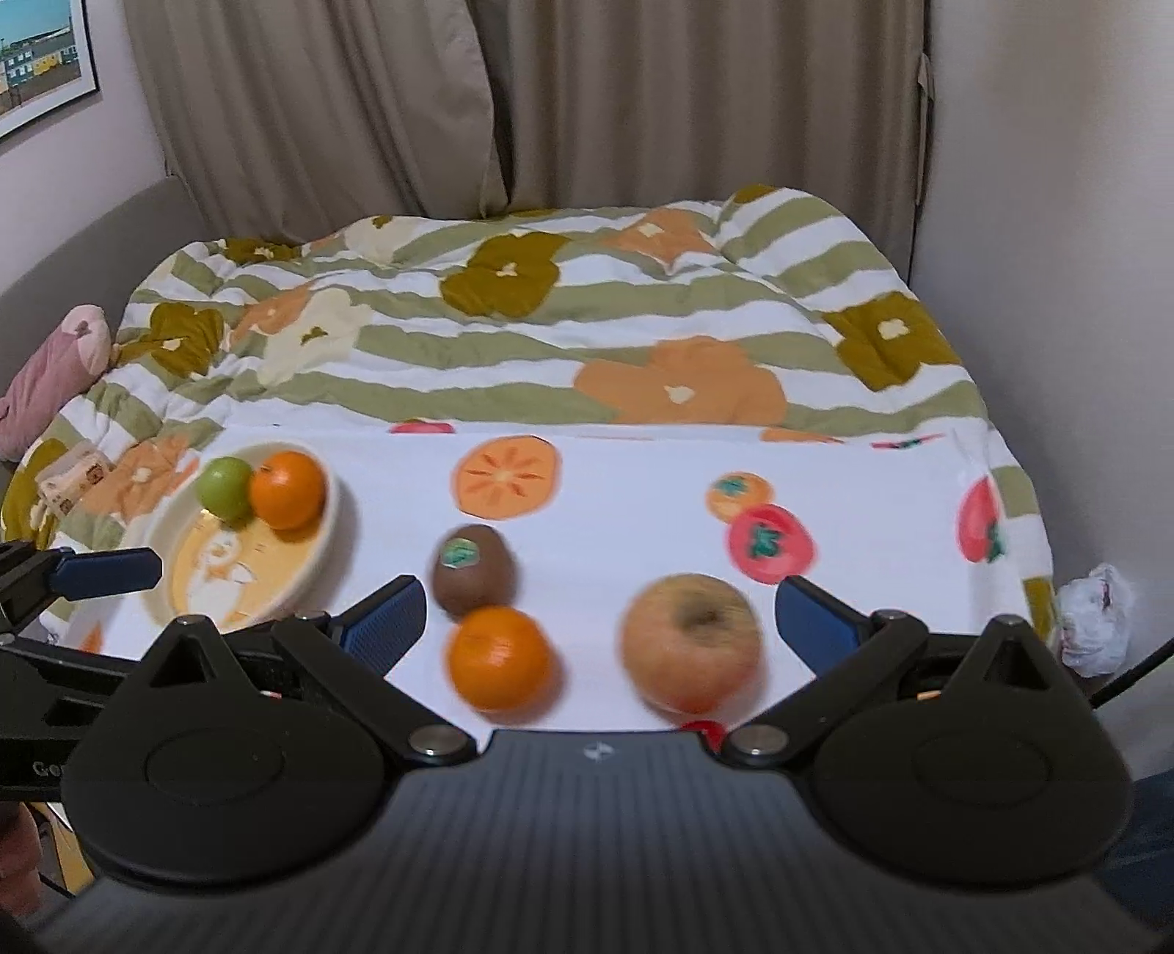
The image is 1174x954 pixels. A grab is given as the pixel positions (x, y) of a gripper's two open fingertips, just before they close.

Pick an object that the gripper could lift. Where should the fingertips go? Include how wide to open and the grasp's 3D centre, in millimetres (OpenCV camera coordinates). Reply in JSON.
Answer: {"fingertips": [[442, 704], [565, 636]], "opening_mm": 80, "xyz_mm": [-50, 122, 282]}

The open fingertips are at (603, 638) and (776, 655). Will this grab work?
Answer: Yes

